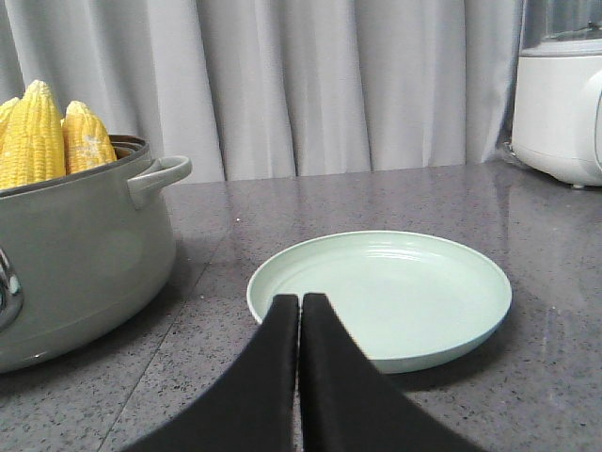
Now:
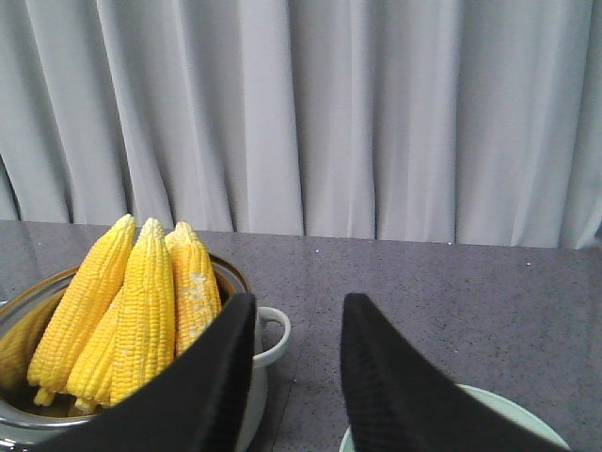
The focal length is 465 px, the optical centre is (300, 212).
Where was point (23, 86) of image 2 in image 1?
out of view
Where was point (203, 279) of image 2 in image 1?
[98, 142]
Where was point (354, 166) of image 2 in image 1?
[267, 98]
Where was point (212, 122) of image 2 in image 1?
[119, 66]
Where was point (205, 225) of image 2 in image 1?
hidden
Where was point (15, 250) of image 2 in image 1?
out of view
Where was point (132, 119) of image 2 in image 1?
[34, 69]
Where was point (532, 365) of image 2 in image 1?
[443, 226]
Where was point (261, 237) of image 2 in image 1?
[180, 186]
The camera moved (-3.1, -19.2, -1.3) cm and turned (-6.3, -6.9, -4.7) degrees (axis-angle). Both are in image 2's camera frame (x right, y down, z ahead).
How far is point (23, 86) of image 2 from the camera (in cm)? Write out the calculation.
Match in image 1: out of view, so can't triangulate
Estimated depth ≈ 82.7 cm
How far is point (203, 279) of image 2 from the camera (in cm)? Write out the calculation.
Match in image 1: (98, 142)
Lens distortion: small
With the camera's turn undone = (98, 142) rotated by (6.3, 6.9, 4.7) degrees = (166, 79)
Disparity in y = 79 − 279 = -200 px
Pixels from centre = 79 − 212 = -133 px
Depth = (focal length × move down − pixels from centre × move ahead) ÷ disparity = (465 × (-19.2) − (-133) × (-1.3)) ÷ (-200) = (-8928 − 172.9) ÷ (-200) = -9100.9 ÷ (-200) = 45.5 cm
